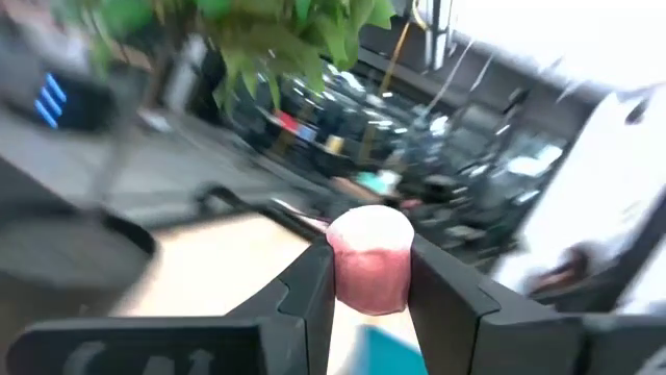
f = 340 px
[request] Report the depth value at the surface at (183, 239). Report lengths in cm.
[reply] around 53.8 centimeters
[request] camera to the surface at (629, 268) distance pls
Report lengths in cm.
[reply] around 64.8 centimeters
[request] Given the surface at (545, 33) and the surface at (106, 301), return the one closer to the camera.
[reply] the surface at (106, 301)
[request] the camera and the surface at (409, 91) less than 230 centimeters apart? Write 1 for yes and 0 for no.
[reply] 0
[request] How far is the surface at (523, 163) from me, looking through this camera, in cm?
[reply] around 395.8 centimeters
